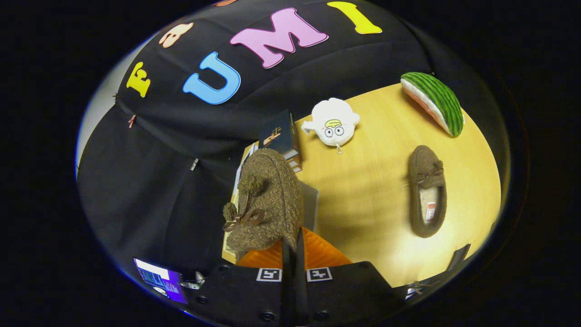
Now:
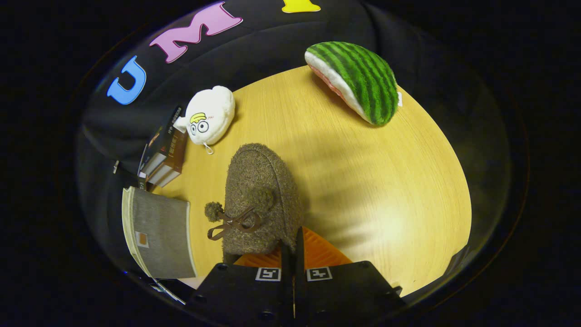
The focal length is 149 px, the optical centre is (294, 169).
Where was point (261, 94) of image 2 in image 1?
[369, 108]
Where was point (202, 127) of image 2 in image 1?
[339, 131]
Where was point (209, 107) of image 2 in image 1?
[341, 115]
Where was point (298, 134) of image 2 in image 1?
[412, 141]
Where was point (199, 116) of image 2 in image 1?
[335, 122]
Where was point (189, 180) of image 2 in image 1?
[313, 175]
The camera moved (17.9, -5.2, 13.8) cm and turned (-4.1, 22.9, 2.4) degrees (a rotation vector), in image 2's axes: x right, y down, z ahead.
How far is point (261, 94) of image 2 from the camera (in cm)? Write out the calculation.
Same point in image 1: (369, 108)
Lens distortion: too large to triangulate
Depth ~ 40.8 cm
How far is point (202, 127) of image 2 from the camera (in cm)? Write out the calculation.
Same point in image 1: (339, 131)
Lens distortion: too large to triangulate
Depth ~ 30.9 cm
